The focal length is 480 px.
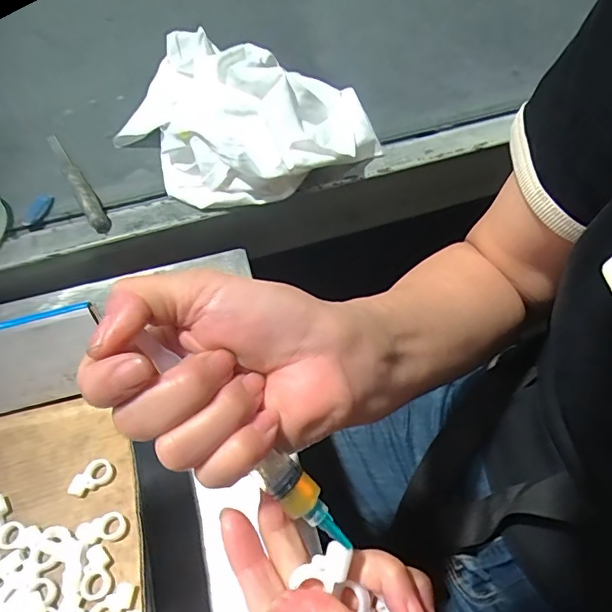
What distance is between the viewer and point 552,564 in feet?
1.048

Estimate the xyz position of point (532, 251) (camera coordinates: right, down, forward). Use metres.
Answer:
(0.146, -0.035, 0.307)

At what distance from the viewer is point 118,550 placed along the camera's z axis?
12.71 inches

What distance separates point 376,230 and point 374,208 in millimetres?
37

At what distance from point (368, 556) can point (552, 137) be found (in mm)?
233

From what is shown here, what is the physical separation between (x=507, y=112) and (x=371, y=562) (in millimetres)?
511

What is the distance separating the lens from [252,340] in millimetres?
192

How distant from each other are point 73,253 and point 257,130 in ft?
0.713

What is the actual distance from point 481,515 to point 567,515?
0.085 metres

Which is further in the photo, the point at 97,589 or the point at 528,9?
the point at 528,9

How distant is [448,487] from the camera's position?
41.2 cm

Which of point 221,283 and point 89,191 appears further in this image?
point 89,191

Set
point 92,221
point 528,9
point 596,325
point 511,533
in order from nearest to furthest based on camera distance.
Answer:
point 596,325
point 511,533
point 92,221
point 528,9

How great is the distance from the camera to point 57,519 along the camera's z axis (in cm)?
34.0

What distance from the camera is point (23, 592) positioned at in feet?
1.006

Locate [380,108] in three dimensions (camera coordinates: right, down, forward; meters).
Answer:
(0.089, -0.237, 0.576)

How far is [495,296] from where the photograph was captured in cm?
31.8

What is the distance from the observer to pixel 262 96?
0.476 metres

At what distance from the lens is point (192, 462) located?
0.179 m

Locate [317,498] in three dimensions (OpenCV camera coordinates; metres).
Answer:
(0.005, 0.078, 0.195)

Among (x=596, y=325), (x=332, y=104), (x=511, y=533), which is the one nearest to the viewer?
(x=596, y=325)

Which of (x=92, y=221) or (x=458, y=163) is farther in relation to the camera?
(x=458, y=163)

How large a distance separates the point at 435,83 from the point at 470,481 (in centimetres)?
48.1
